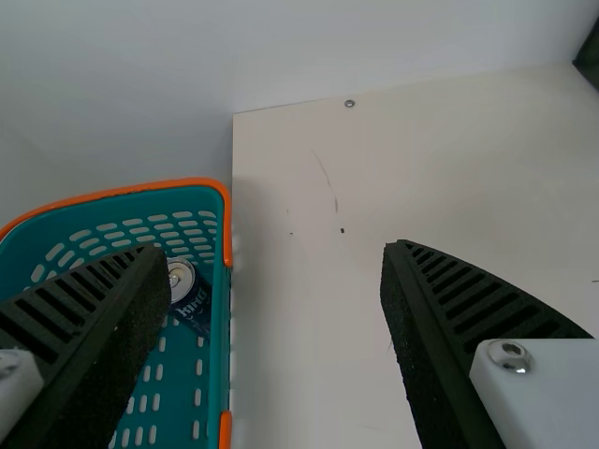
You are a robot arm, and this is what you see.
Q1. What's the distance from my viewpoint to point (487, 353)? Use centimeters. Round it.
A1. Roughly 7 centimeters from the viewpoint.

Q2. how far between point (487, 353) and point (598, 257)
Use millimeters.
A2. It's about 392 millimeters.

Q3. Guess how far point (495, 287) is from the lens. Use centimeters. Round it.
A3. I'd say 9 centimeters.

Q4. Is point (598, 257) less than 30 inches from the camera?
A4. yes

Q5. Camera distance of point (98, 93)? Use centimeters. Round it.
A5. Depth: 48 centimeters.

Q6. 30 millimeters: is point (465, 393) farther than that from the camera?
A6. yes

